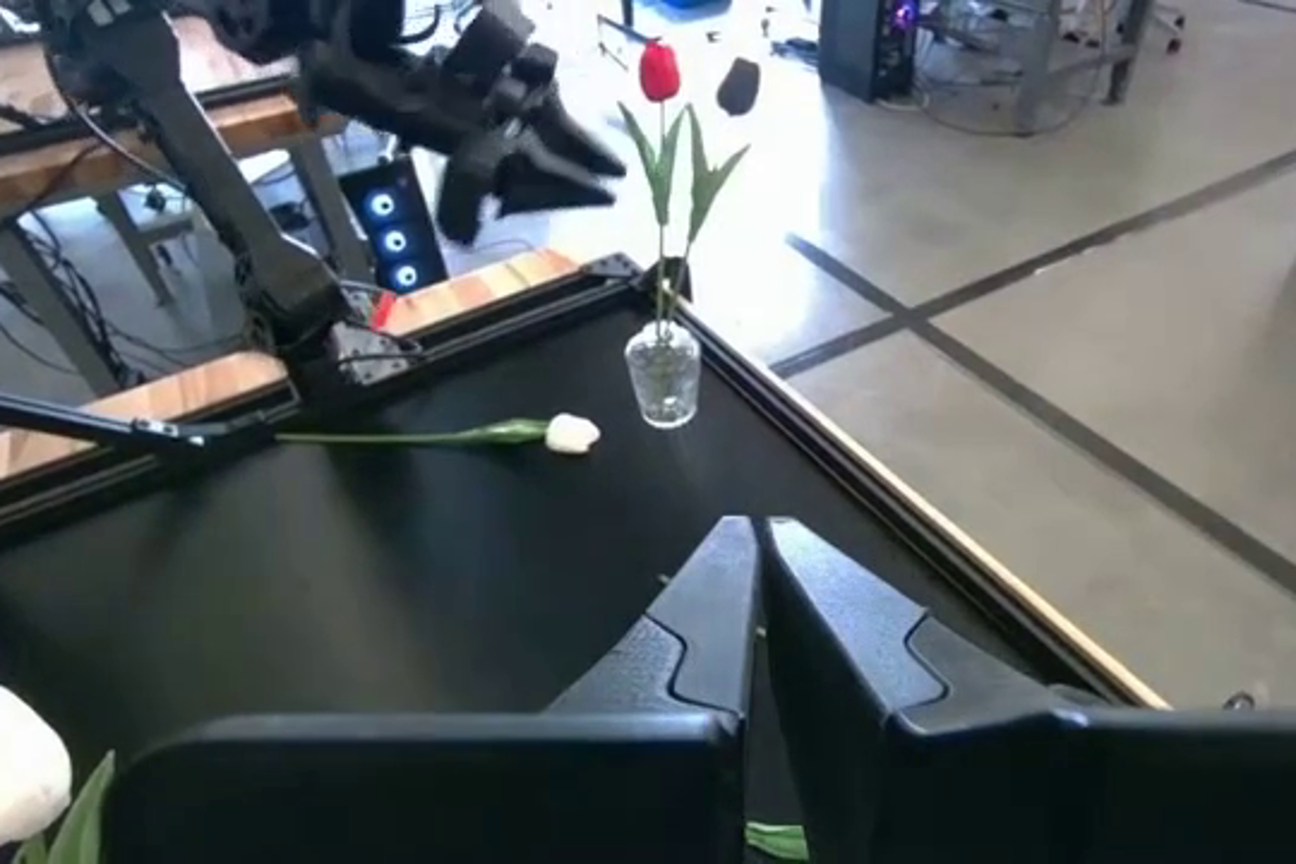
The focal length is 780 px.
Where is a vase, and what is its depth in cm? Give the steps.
Location: (663, 356)
Edges: (662, 320), (662, 428)
Size in the image = 428 - 320 = 108 px
Real size ≈ 10.4 cm
Distance = focal length * real size / size in the image = 780 * 10.4 / 108 = 75.1 cm
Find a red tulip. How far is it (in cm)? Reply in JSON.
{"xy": [658, 61], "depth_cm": 62.7}
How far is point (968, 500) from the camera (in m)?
1.76
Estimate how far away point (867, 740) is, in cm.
6.6
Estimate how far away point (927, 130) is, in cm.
321.0
